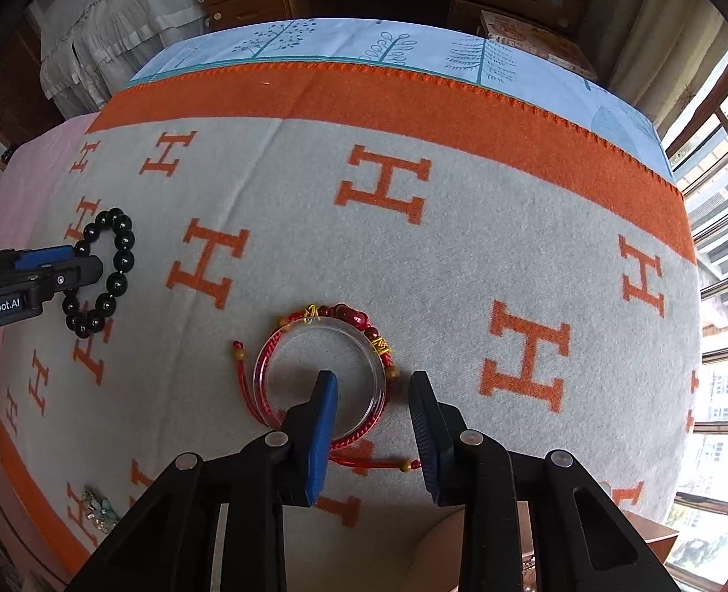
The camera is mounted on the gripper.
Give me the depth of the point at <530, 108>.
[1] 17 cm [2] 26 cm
[1] 17 cm
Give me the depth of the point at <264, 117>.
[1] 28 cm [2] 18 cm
[2] 18 cm
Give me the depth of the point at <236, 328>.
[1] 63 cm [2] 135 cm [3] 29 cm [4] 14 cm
[4] 14 cm
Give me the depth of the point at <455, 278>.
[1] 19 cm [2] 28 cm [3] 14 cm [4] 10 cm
[3] 14 cm
